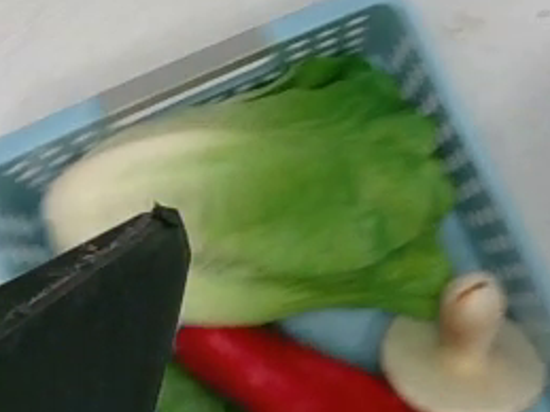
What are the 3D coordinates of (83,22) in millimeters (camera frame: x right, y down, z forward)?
(-97, -97, 501)

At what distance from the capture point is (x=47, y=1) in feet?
1.65

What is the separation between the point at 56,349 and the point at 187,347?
0.34 metres

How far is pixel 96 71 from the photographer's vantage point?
1.634ft

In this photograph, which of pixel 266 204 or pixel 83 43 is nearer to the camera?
pixel 266 204

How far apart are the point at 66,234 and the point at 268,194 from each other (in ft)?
0.29

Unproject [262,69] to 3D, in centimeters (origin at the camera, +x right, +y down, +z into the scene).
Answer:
(-0.4, -6.5, 43.7)

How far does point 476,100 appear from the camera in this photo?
0.49 metres

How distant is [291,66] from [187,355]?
0.14 meters

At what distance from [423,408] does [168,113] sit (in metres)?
0.17

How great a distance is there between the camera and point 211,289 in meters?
0.41

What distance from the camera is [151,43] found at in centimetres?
49.8

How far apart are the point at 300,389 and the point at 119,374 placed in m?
0.31

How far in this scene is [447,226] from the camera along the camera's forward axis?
45.6 centimetres

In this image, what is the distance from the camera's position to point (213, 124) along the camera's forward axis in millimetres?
405

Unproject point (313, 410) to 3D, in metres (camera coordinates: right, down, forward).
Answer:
(0.020, 0.094, 0.439)

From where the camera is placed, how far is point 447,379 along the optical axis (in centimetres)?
42.4

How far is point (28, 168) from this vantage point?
0.42 metres

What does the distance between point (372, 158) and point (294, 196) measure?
0.04 m
